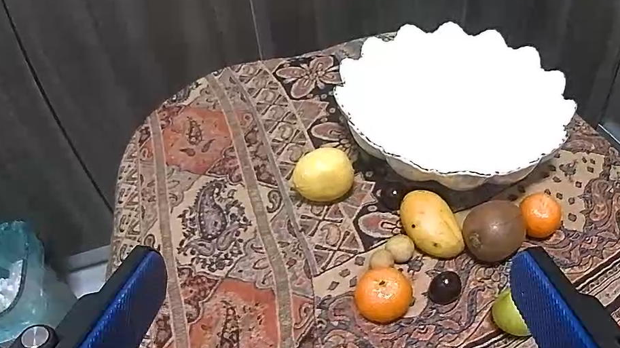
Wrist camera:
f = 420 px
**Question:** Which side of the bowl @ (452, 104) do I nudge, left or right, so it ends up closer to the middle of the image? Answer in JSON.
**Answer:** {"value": "right"}

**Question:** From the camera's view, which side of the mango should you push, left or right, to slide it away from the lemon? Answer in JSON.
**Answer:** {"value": "left"}

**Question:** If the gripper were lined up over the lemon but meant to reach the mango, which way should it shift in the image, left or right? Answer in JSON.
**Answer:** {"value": "right"}

